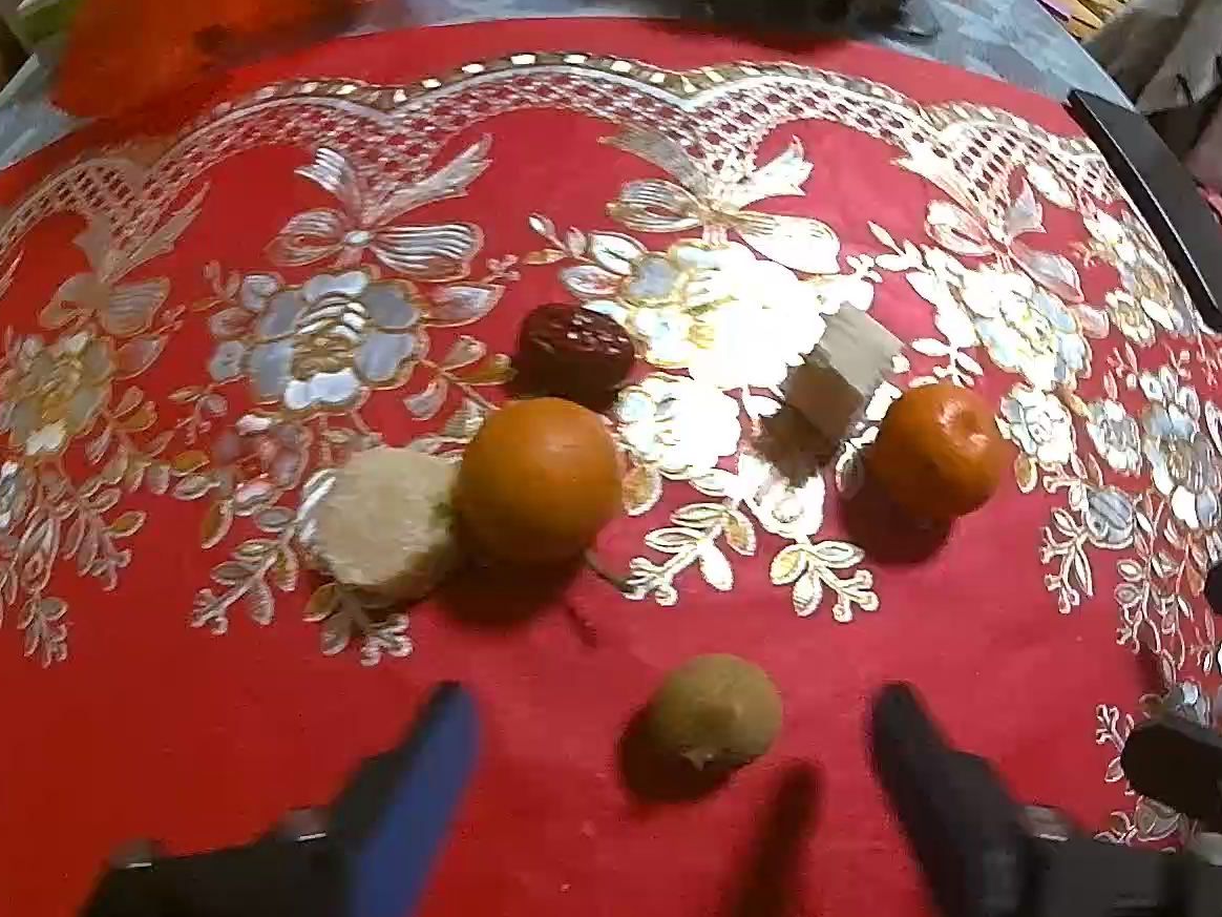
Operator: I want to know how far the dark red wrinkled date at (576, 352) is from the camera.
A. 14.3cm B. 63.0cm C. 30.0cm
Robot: A
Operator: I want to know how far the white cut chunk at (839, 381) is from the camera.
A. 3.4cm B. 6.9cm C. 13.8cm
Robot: C
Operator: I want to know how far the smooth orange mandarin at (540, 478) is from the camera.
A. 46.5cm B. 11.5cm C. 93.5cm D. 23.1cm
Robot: B
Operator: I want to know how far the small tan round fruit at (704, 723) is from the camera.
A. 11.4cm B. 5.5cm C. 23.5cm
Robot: A
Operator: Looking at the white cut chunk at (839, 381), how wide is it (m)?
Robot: 0.017m
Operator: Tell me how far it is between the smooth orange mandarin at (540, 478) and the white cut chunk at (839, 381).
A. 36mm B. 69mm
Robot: B
